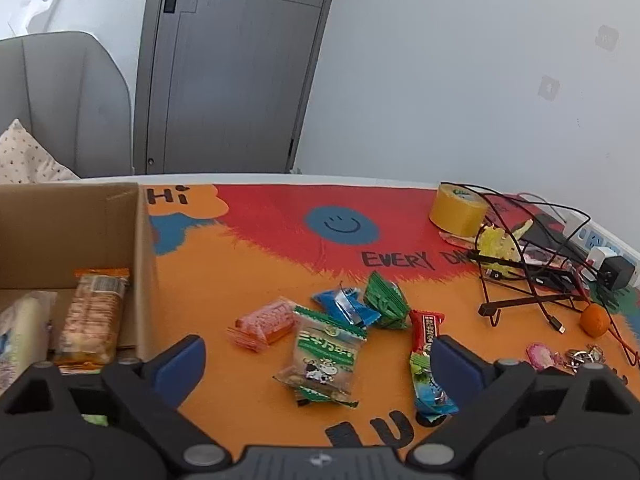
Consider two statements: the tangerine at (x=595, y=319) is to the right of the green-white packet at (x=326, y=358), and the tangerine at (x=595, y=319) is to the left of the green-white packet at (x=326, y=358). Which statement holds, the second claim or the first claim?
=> the first claim
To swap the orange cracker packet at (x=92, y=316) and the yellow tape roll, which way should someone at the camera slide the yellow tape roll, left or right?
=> left
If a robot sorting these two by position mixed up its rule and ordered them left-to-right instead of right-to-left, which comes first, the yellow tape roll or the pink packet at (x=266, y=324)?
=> the pink packet
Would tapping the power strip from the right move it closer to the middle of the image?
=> yes
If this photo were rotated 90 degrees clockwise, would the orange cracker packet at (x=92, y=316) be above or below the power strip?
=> above
